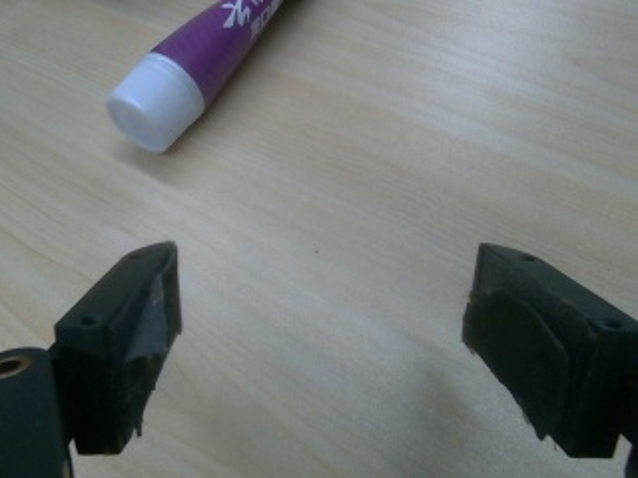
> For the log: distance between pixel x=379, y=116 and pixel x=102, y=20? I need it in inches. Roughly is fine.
6 inches
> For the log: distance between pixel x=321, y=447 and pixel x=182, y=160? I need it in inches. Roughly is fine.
4 inches
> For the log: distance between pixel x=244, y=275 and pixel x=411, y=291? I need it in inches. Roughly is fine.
2 inches
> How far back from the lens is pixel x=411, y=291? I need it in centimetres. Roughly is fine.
14 centimetres
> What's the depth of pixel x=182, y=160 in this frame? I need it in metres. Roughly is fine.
0.17 metres
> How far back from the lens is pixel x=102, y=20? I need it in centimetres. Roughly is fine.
21 centimetres
